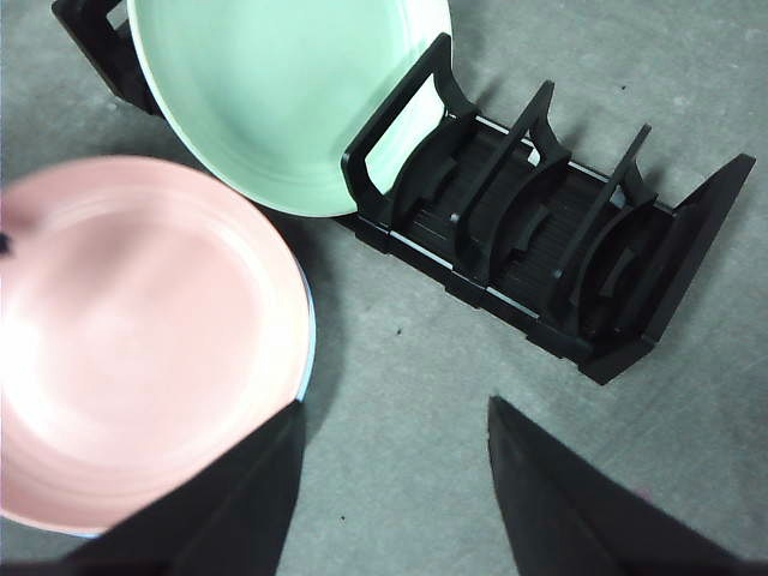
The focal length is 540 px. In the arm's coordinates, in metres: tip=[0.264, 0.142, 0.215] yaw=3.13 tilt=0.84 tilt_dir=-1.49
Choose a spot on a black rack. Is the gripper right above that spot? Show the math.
Black rack: pixel (571, 252)
Spot straight below the gripper: (427, 498)
Offset right in the image ≈ 0.074 m
Offset up in the image ≈ 0.102 m
Image right, in the arm's axes = (cos(yaw), sin(yaw)) = (cos(3.13), sin(3.13)) = (-1.000, 0.012)
Image up, in the arm's axes = (-sin(yaw), cos(yaw)) = (-0.012, -1.000)
Move = offset right × image right + offset up × image up = 0.074 × (-1.000, 0.012) + 0.102 × (-0.012, -1.000) = (-0.075, -0.101) m
New position = tip + move = (0.264, 0.142) + (-0.075, -0.101) = (0.189, 0.041) m
Length of the move = √((-0.075)² + (-0.101)²) = 0.126 m
Lined up (within 0.02 m)? 0.126 ≥ 0.02, so no
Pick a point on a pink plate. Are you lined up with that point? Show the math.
Pink plate: pixel (156, 333)
Spot straight below the gripper: (427, 498)
Offset right in the image ≈ -0.162 m
Offset up in the image ≈ 0.094 m
Image right, in the arm's axes = (cos(yaw), sin(yaw)) = (cos(3.13), sin(3.13)) = (-1.000, 0.012)
Image up, in the arm's axes = (-sin(yaw), cos(yaw)) = (-0.012, -1.000)
Move = offset right × image right + offset up × image up = -0.162 × (-1.000, 0.012) + 0.094 × (-0.012, -1.000) = (0.161, -0.096) m
New position = tip + move = (0.264, 0.142) + (0.161, -0.096) = (0.425, 0.046) m
Length of the move = √(0.161² + (-0.096)²) = 0.187 m
Lined up (within 0.02 m)? 0.187 ≥ 0.02, so no
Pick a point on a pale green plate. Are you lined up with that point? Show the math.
Pale green plate: pixel (265, 84)
Spot straight below the gripper: (427, 498)
Offset right in the image ≈ -0.083 m
Offset up in the image ≈ 0.212 m
Image right, in the arm's axes = (cos(yaw), sin(yaw)) = (cos(3.13), sin(3.13)) = (-1.000, 0.012)
Image up, in the arm's axes = (-sin(yaw), cos(yaw)) = (-0.012, -1.000)
Move = offset right × image right + offset up × image up = -0.083 × (-1.000, 0.012) + 0.212 × (-0.012, -1.000) = (0.080, -0.213) m
New position = tip + move = (0.264, 0.142) + (0.080, -0.213) = (0.344, -0.071) m
Length of the move = √(0.080² + (-0.213)²) = 0.228 m
Lined up (within 0.02 m)? 0.228 ≥ 0.02, so no
